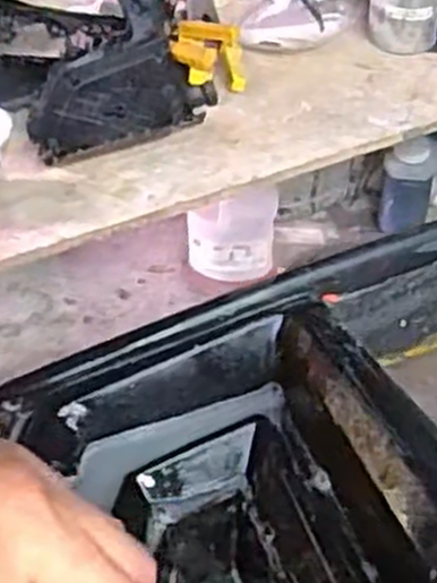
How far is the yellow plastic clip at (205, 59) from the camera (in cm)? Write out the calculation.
Edges: (170, 51), (242, 51)
Physical size: about 10.3 cm
Size in pixels = 242 - 170 = 72 px
Focal length: about 880 px
Distance = focal length * physical size / size in pixels = 880 * 10.3 / 72 = 125.9 cm
